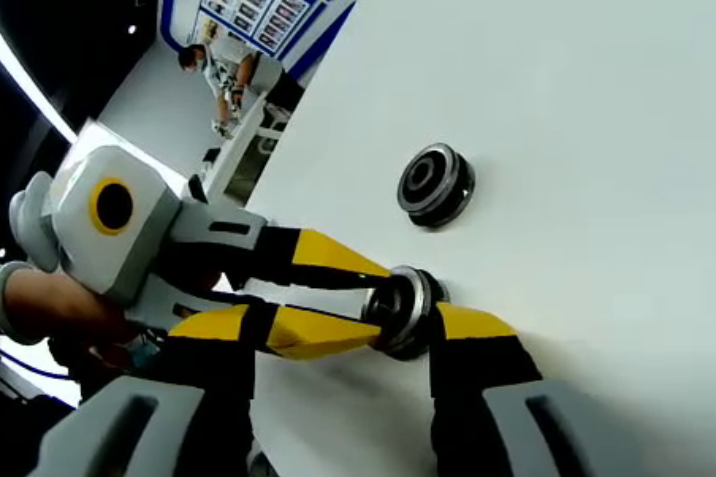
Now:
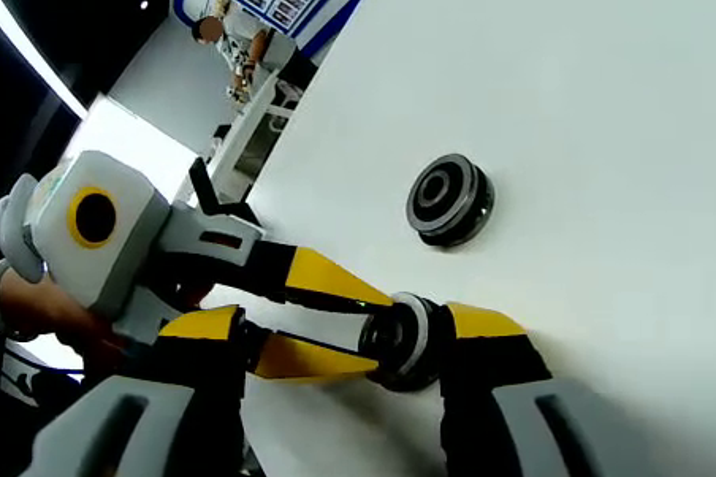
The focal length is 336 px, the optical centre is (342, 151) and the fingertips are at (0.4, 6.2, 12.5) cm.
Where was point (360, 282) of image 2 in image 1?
[361, 258]
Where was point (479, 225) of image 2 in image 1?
[461, 206]
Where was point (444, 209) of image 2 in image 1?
[429, 191]
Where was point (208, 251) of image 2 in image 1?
[218, 238]
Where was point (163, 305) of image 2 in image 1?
[176, 290]
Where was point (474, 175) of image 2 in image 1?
[455, 160]
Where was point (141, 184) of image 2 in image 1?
[154, 178]
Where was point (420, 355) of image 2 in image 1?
[417, 320]
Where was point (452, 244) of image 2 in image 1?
[438, 224]
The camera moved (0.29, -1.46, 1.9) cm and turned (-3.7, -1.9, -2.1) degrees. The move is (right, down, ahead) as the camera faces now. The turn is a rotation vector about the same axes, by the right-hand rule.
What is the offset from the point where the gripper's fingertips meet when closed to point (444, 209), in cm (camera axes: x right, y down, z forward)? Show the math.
In image 1: (429, 191)
Lens distortion: small
With the camera's turn undone = (429, 191) rotated by (3.7, 1.9, 2.1) degrees = (439, 173)
Shift in y = 173 − 209 = -36 px
Pixels from centre = 173 − 151 = 22 px
Depth = (focal length × move down − pixels from centre × move ahead) ÷ shift = (336 × (-1.46) − 22 × 1.9) ÷ (-36) = (-490.56 − 41.8) ÷ (-36) = -532.36 ÷ (-36) = 14.8 cm
Right of the camera ≈ 4.7 cm
Down from the camera ≈ 2.7 cm
From the fingertips = (right, down, depth) − fingertips = (4.7, 2.7, 14.8) − (0.4, 6.2, 12.5) = (4.3, -3.5, 2.3) cm
Between the fingers? no
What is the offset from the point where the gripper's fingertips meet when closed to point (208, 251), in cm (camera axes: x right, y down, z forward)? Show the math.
In image 1: (218, 238)
Lens distortion: large, but it mostly cancels out here
With the camera's turn undone = (218, 238) rotated by (3.7, 1.9, 2.1) degrees = (230, 210)
Shift in y = 210 − 251 = -41 px
Pixels from centre = 210 − 151 = 59 px
Depth = (focal length × move down − pixels from centre × move ahead) ÷ shift = (336 × (-1.46) − 59 × 1.9) ÷ (-41) = (-490.56 − 112.1) ÷ (-41) = -602.66 ÷ (-41) = 14.7 cm
Right of the camera ≈ -6.4 cm
Down from the camera ≈ 4.8 cm
From the fingertips = (right, down, depth) − fingertips = (-6.4, 4.8, 14.7) − (0.4, 6.2, 12.5) = (-6.8, -1.4, 2.2) cm
Between the fingers? no
